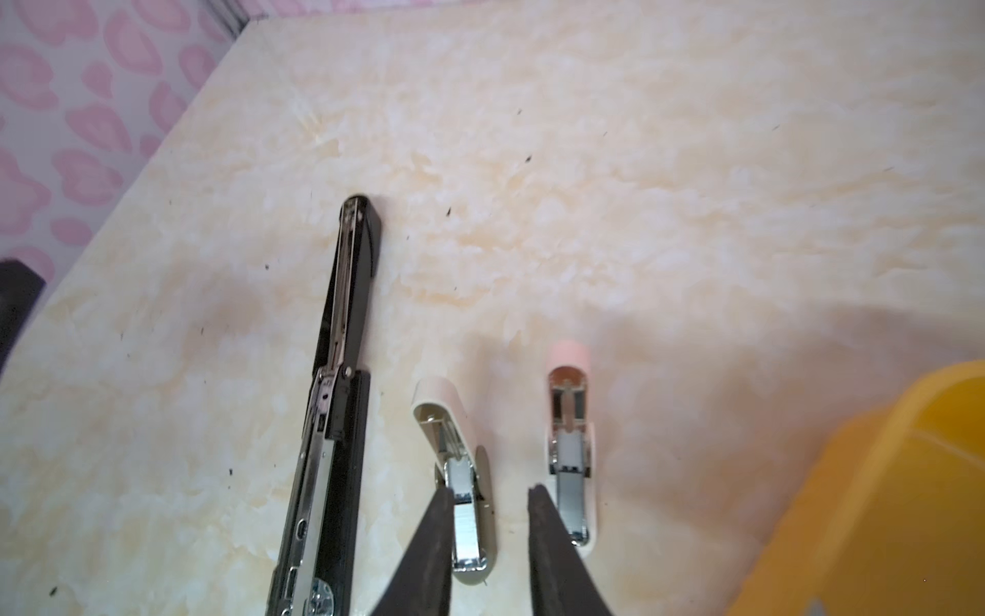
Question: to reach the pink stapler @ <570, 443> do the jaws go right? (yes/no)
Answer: Yes

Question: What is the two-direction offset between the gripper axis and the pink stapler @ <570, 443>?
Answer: 0.046 metres to the right; 0.061 metres down

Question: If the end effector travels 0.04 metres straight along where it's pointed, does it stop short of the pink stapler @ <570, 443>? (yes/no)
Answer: Yes

